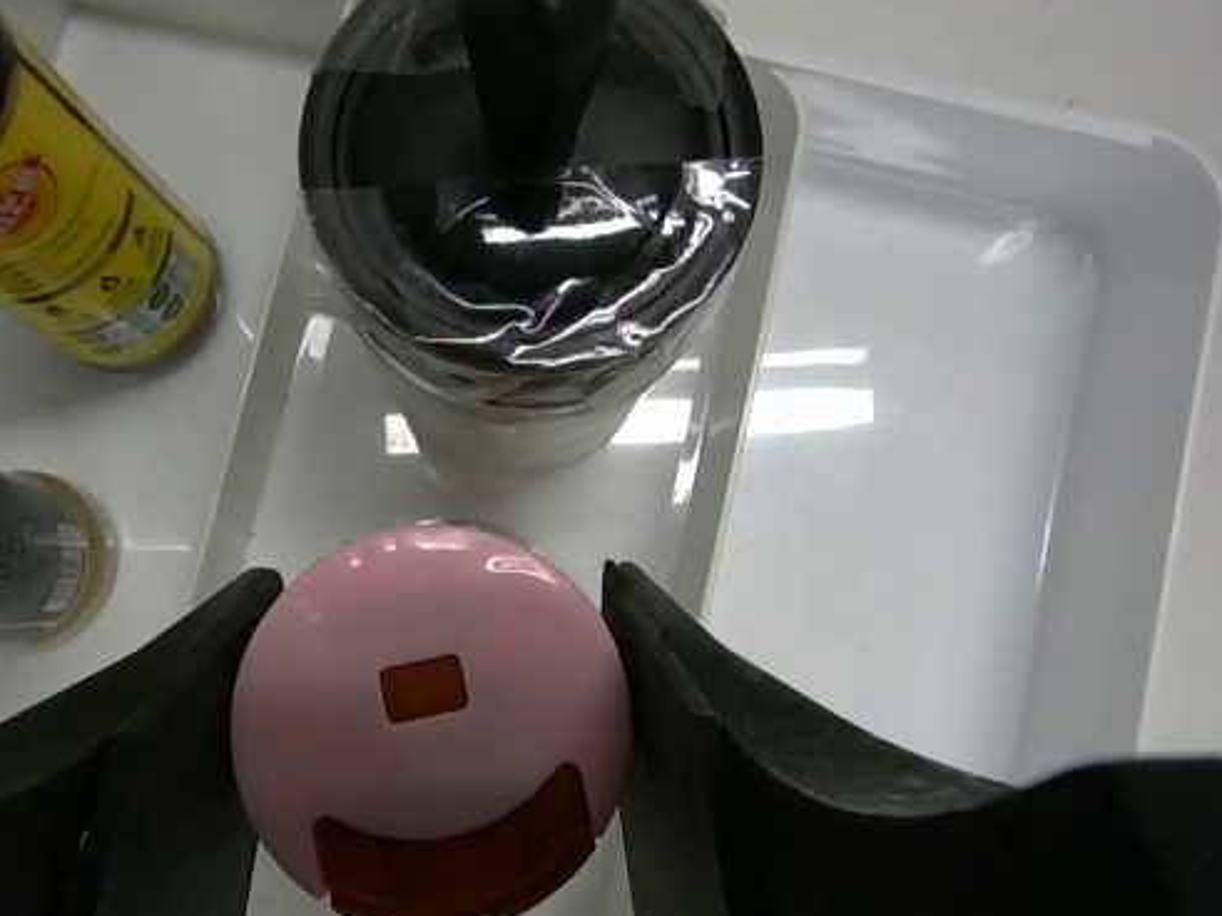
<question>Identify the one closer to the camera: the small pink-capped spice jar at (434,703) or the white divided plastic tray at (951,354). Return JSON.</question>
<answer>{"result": "small pink-capped spice jar"}</answer>
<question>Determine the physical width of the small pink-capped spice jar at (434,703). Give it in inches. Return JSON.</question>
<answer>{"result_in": 1.8}</answer>
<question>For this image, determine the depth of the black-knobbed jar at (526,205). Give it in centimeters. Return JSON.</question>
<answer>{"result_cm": 12.1}</answer>
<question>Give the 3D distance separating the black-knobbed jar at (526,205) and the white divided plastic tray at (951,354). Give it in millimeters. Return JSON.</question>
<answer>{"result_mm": 159}</answer>
